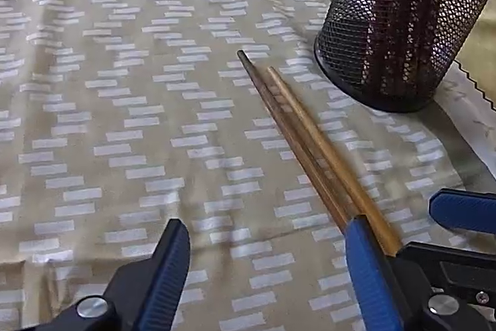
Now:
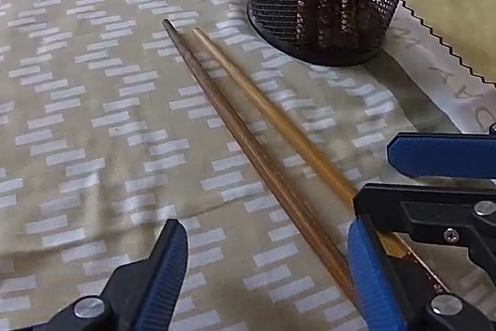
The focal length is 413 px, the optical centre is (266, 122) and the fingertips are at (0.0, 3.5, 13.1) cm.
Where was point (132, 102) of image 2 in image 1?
[209, 127]
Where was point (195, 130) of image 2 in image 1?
[269, 160]
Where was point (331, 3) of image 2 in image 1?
[397, 55]
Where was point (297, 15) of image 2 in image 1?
[364, 62]
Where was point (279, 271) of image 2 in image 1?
[340, 295]
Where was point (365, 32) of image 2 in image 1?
[423, 84]
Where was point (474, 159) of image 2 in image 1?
out of view
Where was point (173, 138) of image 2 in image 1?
[248, 166]
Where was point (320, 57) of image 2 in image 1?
[381, 103]
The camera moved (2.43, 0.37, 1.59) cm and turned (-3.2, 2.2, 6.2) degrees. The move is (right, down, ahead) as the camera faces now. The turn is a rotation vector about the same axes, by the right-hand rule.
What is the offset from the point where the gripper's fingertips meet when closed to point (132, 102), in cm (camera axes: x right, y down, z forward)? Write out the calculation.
Match in image 1: (209, 127)
Lens distortion: too large to triangulate
Estimated depth ≈ 17.0 cm
Right of the camera ≈ -5.8 cm
Down from the camera ≈ -0.9 cm
Offset = (right, down, depth) − fingertips = (-5.8, -0.9, 17.0) − (0.0, 3.5, 13.1) = (-5.8, -4.4, 3.9) cm
Between the fingers? no
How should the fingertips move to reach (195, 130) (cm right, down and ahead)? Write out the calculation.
Match in image 1: (269, 160)
Lens distortion: small
Without the rotation = (269, 160) rotated by (3.2, -2.2, -6.2) degrees = (256, 137)
Parallax in x = 256 − 195 = 61 px
Pixels from centre = 256 − 266 = -10 px
Depth = (focal length × move right − pixels from centre × move ahead) ÷ parallax = (413 × 2.43 − (-10) × 1.59) ÷ 61 = (1003.59 − (-15.9)) ÷ 61 = 1019.49 ÷ 61 = 16.7 cm
Right of the camera = (x − centre x) × depth ÷ focal length = (195 − 266) × 16.7 ÷ 413 = -2.9 cm
Down from the camera = (y − centre y) × depth ÷ focal length = (130 − 122) × 16.7 ÷ 413 = 0.3 cm
Offset = (right, down, depth) − fingertips = (-2.9, 0.3, 16.7) − (0.0, 3.5, 13.1) = (-2.9, -3.2, 3.6) cm
Between the fingers? no
